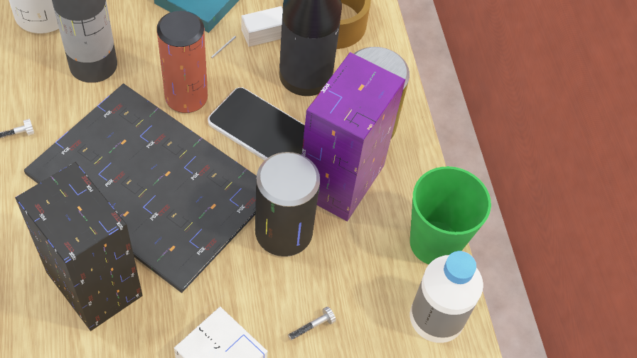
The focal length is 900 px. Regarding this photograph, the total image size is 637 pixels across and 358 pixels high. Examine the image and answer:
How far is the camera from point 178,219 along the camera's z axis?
102.5 cm

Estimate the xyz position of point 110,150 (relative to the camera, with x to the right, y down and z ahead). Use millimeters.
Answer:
(-246, -34, 1068)

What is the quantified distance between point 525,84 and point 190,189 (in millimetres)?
833

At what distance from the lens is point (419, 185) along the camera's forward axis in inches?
38.34

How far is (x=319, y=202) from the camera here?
1.051 meters

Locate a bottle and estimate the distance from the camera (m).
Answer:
[446,297], 0.900 m

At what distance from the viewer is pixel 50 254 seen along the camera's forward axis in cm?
87.0

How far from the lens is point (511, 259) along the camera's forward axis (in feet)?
5.944

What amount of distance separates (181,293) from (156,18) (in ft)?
1.311

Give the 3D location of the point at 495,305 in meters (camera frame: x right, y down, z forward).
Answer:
(0.343, 0.246, 1.756)

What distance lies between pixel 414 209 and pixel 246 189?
20.9 cm

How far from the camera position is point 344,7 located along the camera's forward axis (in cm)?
122.6

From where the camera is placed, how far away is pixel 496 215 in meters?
1.864

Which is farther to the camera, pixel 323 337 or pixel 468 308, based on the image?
pixel 323 337

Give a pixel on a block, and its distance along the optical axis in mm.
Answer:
(262, 26), 1158 mm

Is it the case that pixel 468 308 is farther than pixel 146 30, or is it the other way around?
pixel 146 30

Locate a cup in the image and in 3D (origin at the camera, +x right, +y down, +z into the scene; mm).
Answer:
[446,210], at (147, 36, 1035)

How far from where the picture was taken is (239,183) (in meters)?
1.056

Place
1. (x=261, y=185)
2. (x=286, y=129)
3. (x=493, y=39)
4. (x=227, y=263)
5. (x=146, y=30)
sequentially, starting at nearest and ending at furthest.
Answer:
(x=261, y=185) < (x=227, y=263) < (x=286, y=129) < (x=146, y=30) < (x=493, y=39)

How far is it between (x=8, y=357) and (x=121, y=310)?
0.403 ft

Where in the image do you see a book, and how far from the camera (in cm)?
(157, 183), 104.8 cm
